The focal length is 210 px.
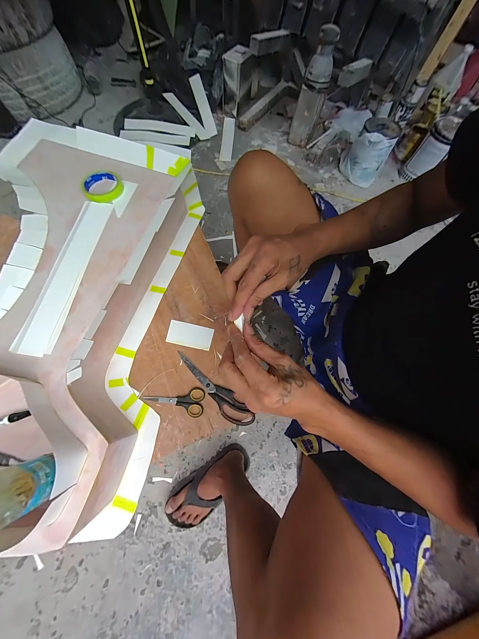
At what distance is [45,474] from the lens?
284 millimetres

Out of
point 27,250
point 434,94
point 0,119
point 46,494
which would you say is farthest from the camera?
point 434,94

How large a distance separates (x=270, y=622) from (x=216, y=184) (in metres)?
1.291

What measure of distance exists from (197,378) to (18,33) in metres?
1.758

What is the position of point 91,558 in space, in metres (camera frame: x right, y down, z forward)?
(-0.402, 0.652, 0.580)

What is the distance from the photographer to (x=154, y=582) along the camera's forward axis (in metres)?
0.566

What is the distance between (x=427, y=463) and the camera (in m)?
0.251

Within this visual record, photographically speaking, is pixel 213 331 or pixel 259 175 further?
pixel 213 331

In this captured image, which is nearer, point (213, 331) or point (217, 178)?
point (213, 331)

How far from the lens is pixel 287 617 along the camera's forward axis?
196 millimetres

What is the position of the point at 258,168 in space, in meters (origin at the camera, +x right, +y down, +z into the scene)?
(0.033, -0.260, 0.368)

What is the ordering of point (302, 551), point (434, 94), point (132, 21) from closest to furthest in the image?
1. point (302, 551)
2. point (132, 21)
3. point (434, 94)

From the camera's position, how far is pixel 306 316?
1.600ft

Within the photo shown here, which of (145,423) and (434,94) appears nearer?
(145,423)

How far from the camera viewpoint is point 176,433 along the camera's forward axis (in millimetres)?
475

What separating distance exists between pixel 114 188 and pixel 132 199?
0.051 m

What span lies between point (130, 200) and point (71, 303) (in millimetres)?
286

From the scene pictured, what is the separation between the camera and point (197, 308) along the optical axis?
57.8 centimetres

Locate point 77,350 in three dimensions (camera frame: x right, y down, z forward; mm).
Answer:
(-303, 57, 398)

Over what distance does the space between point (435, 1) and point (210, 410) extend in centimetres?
192.4

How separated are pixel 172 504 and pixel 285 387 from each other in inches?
24.42

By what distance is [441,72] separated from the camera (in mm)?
1099

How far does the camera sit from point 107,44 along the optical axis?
137.0 cm
